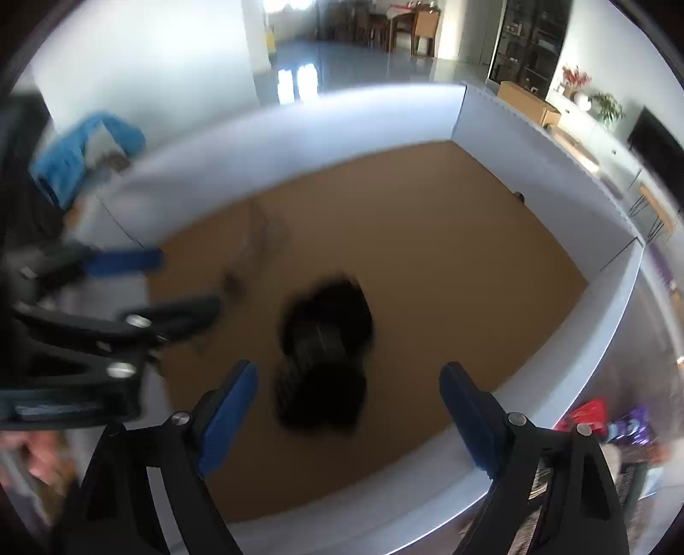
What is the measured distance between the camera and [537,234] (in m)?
0.274

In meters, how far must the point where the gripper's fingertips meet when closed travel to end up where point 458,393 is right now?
0.057

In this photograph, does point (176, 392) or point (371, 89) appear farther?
point (371, 89)

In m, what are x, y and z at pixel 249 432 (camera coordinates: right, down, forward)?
(-0.084, 0.122, 0.189)

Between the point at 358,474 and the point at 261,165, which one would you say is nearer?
the point at 358,474

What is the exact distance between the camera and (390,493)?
163 millimetres

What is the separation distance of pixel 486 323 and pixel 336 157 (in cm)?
27.8

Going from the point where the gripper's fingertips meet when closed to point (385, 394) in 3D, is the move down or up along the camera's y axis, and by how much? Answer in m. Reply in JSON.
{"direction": "down", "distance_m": 0.050}

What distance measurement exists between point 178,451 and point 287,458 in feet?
0.503

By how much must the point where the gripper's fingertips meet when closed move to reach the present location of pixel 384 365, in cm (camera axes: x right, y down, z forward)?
(3.0, 2.7, 8.5)

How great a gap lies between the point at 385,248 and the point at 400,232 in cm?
2.8

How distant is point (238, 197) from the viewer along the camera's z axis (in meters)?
0.305

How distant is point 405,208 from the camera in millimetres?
291

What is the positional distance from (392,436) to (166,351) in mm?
237

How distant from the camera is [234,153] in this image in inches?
9.94

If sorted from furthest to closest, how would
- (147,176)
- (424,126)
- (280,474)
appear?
1. (424,126)
2. (147,176)
3. (280,474)

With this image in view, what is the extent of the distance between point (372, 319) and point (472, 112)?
13.29 inches

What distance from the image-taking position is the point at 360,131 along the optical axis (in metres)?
0.298

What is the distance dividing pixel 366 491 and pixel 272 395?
0.115 meters

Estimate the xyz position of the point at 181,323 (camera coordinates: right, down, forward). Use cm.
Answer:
(-8.2, 1.6, 10.8)

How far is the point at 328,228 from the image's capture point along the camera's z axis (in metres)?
0.278

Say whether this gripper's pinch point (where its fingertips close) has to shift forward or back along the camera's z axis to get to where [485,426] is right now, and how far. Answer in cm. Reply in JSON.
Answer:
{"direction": "back", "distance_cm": 5.7}

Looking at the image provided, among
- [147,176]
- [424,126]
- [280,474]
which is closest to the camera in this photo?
[280,474]

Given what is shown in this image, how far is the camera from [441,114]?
1.019ft

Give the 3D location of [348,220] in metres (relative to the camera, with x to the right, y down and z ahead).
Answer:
(0.001, -0.078, 0.283)

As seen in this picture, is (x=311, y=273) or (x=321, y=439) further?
(x=311, y=273)

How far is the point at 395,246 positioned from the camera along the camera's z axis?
0.873 ft
